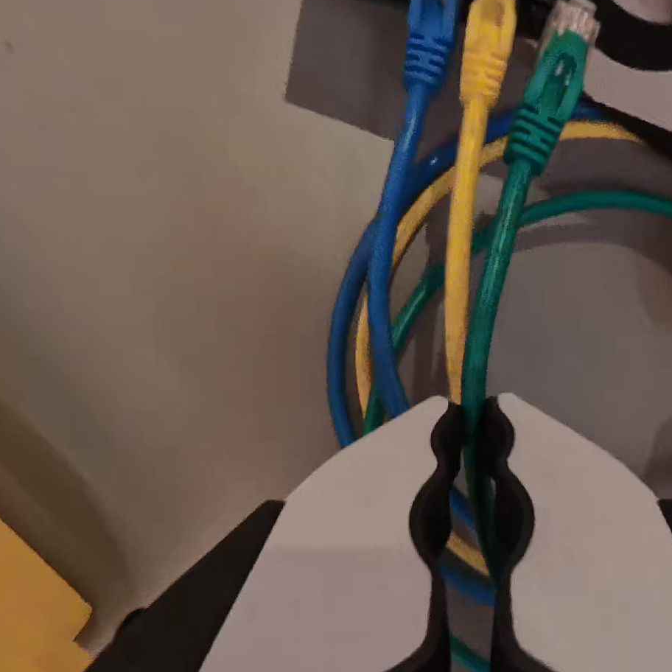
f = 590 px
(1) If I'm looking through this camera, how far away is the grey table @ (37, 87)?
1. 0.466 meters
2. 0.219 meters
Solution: 2.
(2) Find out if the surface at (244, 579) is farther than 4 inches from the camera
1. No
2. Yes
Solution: 1.
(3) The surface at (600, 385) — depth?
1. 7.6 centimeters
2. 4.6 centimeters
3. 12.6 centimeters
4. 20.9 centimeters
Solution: 4.
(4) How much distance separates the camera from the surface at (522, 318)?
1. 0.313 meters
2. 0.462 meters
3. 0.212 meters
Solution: 3.
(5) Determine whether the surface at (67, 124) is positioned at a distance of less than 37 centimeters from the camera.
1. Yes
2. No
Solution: 1.
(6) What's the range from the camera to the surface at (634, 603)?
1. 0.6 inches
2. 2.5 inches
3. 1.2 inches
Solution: 2.
